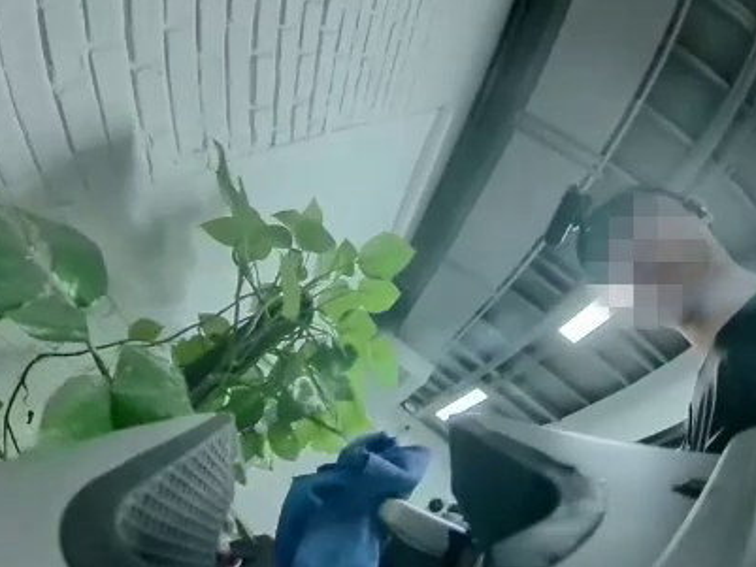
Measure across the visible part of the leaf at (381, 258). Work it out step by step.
Real size ≈ 13.7 cm
Edge pixels: (365, 275), (403, 237)
Size in the image = √((403 − 365)² + (275 − 237)²) = 54 px
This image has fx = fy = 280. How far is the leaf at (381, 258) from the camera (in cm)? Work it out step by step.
Depth = focal length × real size ÷ size in the image = 280 × 13.7 ÷ 54 = 71.0 cm
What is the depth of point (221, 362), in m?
0.546
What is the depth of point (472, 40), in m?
1.286
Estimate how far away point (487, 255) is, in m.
2.371
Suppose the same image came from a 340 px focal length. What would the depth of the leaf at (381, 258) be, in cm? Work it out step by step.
Depth = focal length × real size ÷ size in the image = 340 × 13.7 ÷ 54 = 86.3 cm
